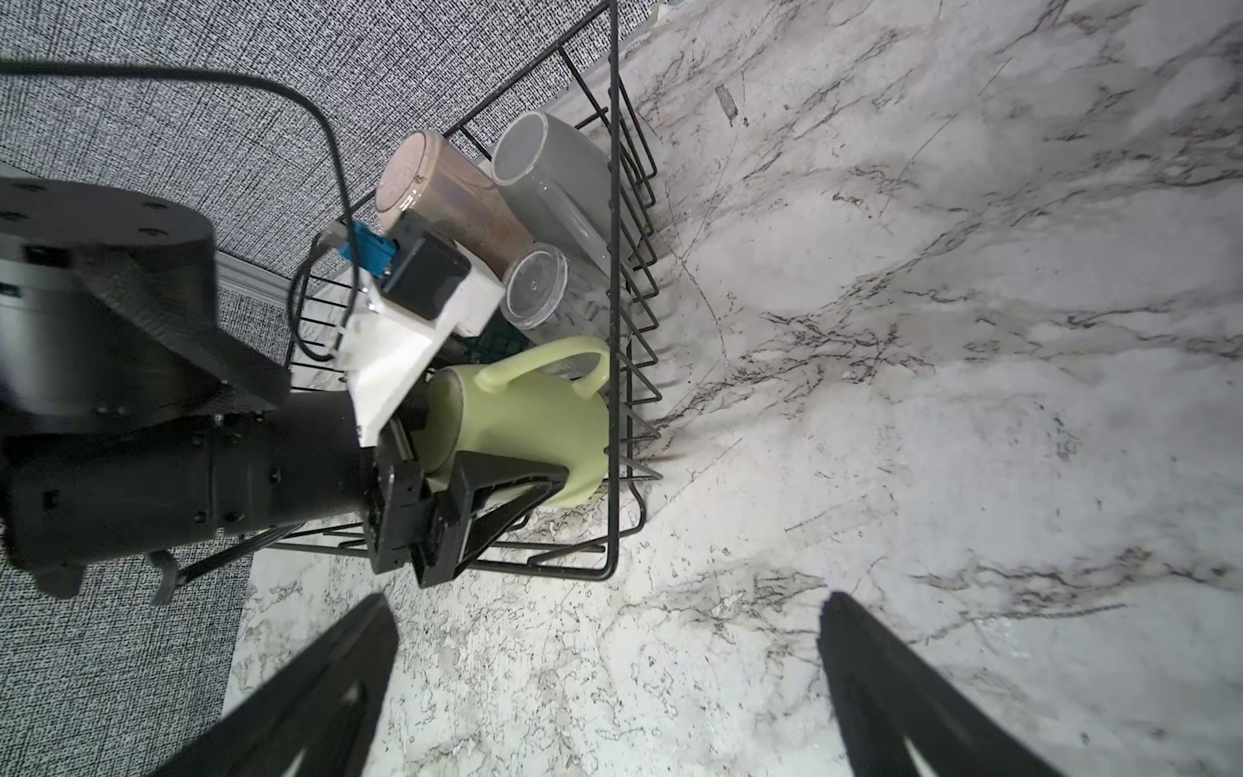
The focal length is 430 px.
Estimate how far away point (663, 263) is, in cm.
35.4
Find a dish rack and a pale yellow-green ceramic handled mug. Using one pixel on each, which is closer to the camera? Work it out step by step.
Dish rack: pixel (632, 392), depth ≈ 33.8 cm
Pale yellow-green ceramic handled mug: pixel (502, 408), depth ≈ 22.9 cm
Comparison: 22.9 < 33.8
Closer to the camera: pale yellow-green ceramic handled mug
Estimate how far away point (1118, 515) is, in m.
0.181
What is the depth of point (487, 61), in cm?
52.0
